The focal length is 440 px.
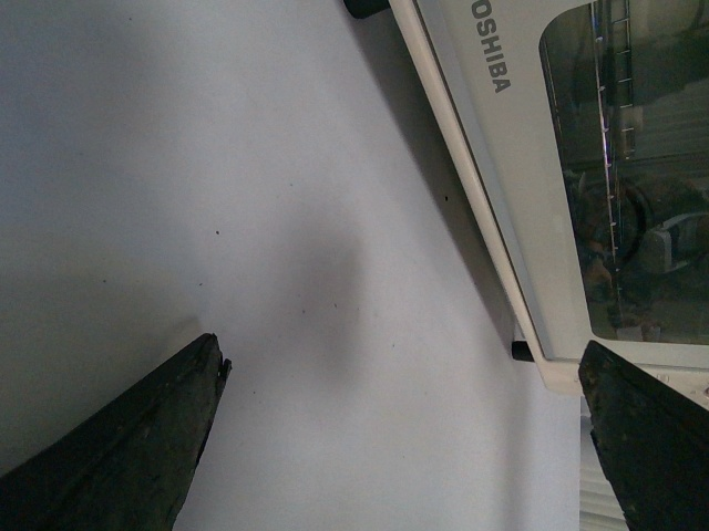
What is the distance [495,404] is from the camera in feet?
1.120

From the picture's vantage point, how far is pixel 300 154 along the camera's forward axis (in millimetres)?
147

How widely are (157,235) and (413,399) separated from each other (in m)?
0.153

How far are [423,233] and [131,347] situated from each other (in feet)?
0.560

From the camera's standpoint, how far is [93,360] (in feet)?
0.284

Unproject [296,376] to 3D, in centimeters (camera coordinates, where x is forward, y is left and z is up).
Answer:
(13.9, 1.8, -3.3)

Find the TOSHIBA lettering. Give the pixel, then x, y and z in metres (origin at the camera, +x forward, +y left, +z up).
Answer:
(487, 43), at (0.157, -0.048, 0.082)

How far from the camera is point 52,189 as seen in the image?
0.270 feet

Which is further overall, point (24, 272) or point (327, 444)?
point (327, 444)

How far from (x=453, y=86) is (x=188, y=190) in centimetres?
11.7

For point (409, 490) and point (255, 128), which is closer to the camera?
point (255, 128)

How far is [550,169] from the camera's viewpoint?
0.631ft

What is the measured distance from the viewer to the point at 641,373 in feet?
0.279

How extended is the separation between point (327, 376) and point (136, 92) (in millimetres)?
103

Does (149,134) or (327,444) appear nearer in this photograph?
(149,134)

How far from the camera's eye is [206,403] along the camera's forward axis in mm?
93

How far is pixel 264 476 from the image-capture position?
0.125m

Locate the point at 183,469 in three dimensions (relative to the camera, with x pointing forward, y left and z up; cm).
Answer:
(8.4, 3.3, -3.8)
